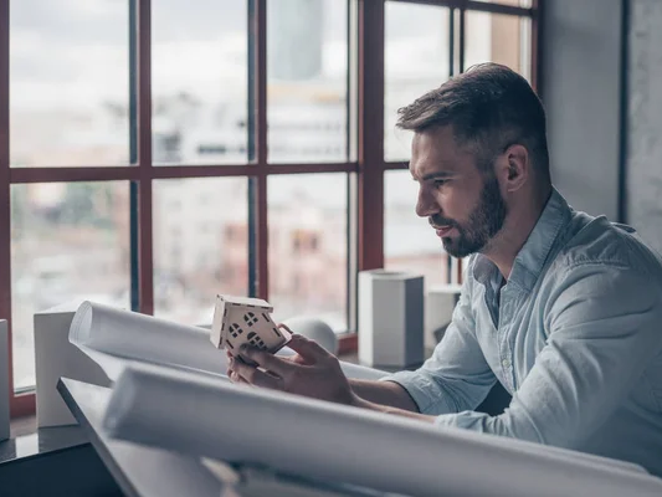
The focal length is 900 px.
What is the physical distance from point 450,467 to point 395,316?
1.48 meters

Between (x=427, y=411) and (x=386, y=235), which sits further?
(x=386, y=235)

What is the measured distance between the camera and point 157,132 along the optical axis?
192 centimetres

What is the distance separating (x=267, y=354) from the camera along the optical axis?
3.98 ft

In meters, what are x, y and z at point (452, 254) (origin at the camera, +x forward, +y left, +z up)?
(1.45, -0.20, -0.01)

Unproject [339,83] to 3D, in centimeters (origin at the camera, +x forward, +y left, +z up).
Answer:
(226, -2, 41)

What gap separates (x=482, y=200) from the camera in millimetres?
1410

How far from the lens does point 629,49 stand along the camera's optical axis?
2.60 metres

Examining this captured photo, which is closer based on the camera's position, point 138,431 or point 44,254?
point 138,431

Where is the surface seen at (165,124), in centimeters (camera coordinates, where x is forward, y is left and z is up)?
(193, 35, 27)

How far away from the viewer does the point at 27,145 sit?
1.74 m

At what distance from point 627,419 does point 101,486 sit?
86 cm

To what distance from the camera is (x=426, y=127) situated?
1.41 m

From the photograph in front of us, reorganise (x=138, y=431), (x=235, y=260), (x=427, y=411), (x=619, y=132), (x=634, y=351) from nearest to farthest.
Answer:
(x=138, y=431)
(x=634, y=351)
(x=427, y=411)
(x=235, y=260)
(x=619, y=132)

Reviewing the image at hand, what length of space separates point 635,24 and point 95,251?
168cm

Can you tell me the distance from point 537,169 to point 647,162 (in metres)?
1.26

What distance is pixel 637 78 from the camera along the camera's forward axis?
102 inches

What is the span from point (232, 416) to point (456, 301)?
165 cm

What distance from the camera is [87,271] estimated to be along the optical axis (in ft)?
6.03

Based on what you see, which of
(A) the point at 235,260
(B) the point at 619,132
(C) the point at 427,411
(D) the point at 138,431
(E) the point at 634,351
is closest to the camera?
(D) the point at 138,431

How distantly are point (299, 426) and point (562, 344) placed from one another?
0.63 meters

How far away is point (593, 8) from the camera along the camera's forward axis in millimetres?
2655

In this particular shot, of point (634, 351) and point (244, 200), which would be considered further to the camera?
point (244, 200)
